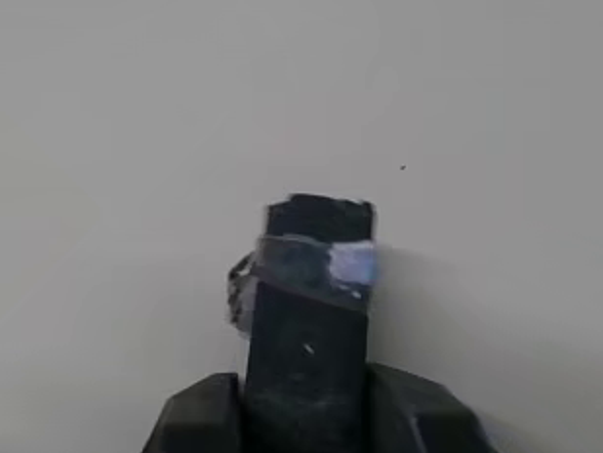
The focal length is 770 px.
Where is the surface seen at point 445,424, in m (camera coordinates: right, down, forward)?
(0.014, 0.020, 0.076)

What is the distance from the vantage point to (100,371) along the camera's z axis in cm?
10.5

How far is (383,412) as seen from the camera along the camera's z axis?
8.5 cm

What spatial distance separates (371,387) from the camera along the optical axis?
0.299 ft

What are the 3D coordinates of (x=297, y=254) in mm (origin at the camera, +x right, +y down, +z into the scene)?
(-1, 4, 96)

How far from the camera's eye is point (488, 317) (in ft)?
0.374

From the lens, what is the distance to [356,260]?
0.097 metres

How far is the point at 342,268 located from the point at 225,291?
0.079 ft

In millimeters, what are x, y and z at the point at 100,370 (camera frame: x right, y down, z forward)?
(-28, 20, 105)

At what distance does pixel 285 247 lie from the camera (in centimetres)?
9.7

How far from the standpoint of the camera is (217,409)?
0.264 feet

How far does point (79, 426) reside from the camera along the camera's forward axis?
101 mm

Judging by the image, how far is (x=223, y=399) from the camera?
8.4 centimetres
